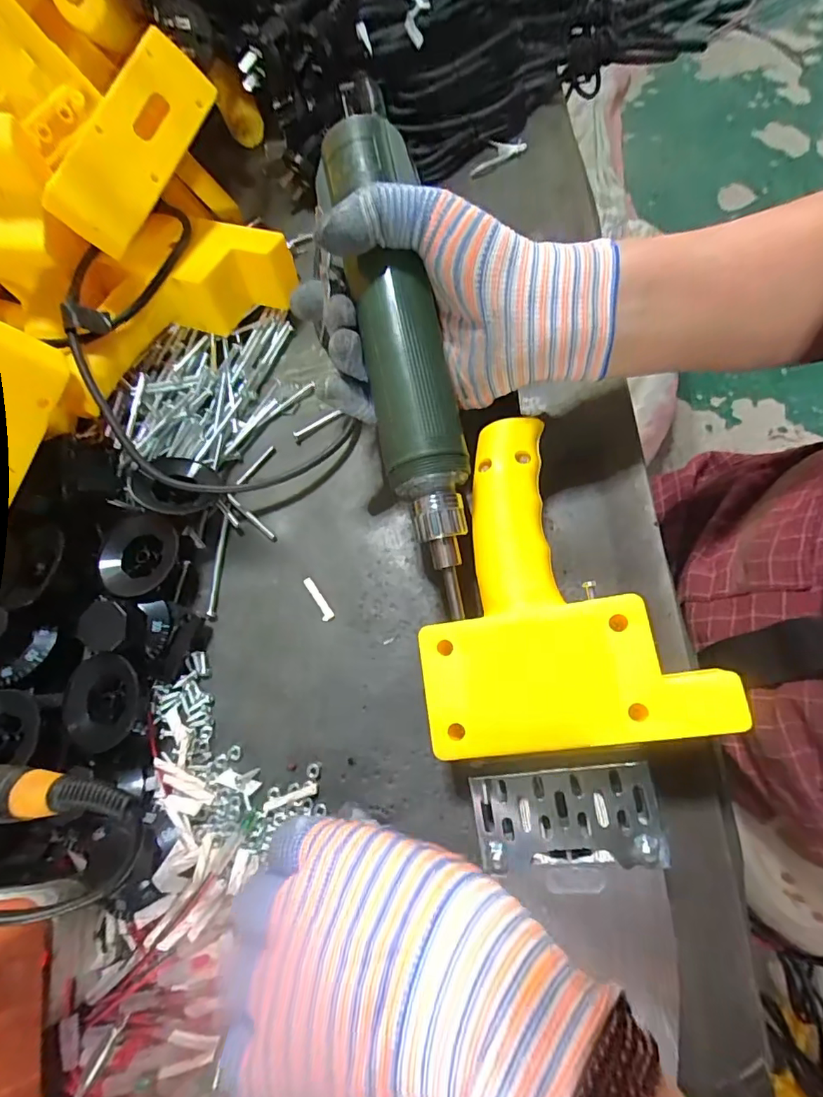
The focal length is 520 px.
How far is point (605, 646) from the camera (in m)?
0.23
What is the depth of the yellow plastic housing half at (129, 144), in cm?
29.9
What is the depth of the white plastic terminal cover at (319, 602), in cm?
29.7
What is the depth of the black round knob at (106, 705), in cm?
27.4
